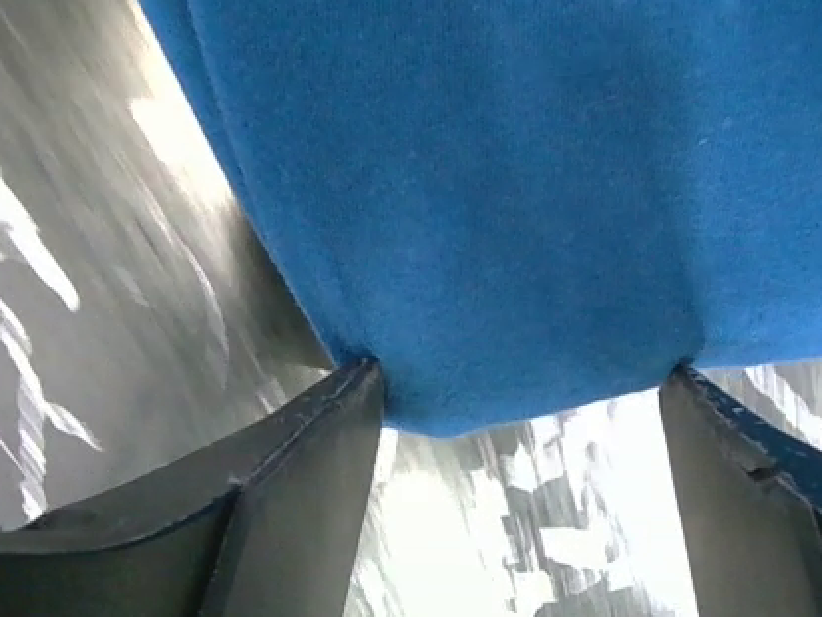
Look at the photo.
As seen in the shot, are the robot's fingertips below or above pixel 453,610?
above

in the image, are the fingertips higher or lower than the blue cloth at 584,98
lower

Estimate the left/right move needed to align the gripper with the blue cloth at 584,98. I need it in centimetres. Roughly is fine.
1 centimeter right

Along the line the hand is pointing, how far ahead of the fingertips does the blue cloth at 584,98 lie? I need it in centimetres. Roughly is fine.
2 centimeters

